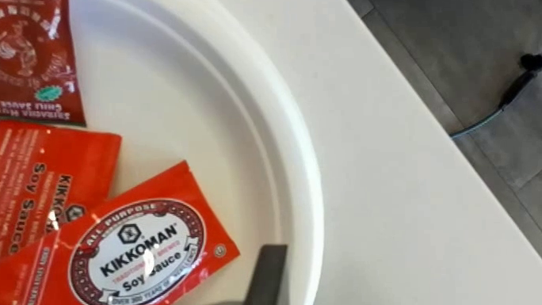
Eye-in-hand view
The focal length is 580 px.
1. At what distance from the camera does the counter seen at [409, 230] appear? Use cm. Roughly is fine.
around 25 centimetres
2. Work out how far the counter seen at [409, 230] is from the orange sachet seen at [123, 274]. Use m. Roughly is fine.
around 0.12 metres
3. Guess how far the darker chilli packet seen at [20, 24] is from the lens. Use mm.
around 221 millimetres
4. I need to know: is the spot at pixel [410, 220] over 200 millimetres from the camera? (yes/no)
yes
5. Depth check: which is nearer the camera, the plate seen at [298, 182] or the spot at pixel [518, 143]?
the plate seen at [298, 182]
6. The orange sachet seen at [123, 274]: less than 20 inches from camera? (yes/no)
yes
